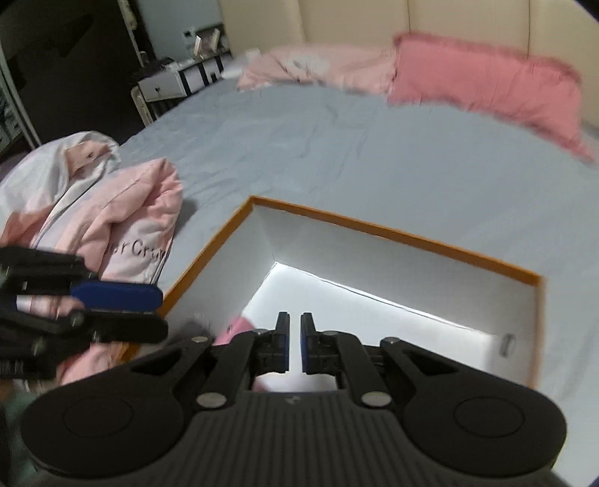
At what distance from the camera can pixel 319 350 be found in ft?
0.331

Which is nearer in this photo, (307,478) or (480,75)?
(307,478)

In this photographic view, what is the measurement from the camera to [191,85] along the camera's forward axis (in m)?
1.420

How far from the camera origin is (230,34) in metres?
1.004

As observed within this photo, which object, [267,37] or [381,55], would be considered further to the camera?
[267,37]

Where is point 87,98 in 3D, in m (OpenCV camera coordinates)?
(-1.479, -1.093, 1.335)

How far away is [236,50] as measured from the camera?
1070 mm

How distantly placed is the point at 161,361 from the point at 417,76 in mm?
1087

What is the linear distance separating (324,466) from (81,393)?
5.7cm

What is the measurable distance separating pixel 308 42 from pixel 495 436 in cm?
123.5

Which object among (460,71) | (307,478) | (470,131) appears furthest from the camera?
(460,71)

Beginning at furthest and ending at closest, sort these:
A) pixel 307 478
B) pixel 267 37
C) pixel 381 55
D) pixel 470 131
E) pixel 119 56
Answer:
pixel 119 56, pixel 267 37, pixel 381 55, pixel 470 131, pixel 307 478

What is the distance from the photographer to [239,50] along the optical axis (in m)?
1.058

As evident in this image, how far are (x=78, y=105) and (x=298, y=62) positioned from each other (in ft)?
5.200

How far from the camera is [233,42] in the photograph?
1.036m

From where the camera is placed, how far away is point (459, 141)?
57.2 cm

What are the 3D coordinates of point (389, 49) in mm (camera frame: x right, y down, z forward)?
(335, -730, 771)

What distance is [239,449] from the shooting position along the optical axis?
4.0 centimetres

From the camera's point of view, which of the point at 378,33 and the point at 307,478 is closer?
the point at 307,478

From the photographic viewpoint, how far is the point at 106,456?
0.032 metres

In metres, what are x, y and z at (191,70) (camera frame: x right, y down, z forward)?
(-0.641, -1.116, 1.359)

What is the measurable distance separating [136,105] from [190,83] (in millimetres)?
667

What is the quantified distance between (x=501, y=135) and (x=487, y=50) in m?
0.339
